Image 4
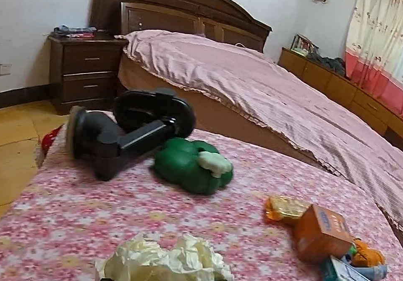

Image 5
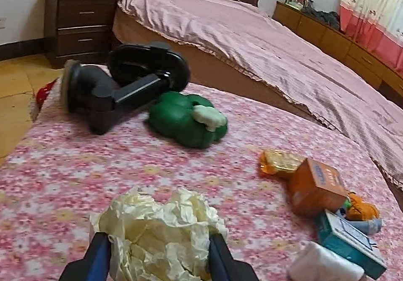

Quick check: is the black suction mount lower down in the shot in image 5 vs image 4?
No.
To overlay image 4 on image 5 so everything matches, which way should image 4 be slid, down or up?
Up.
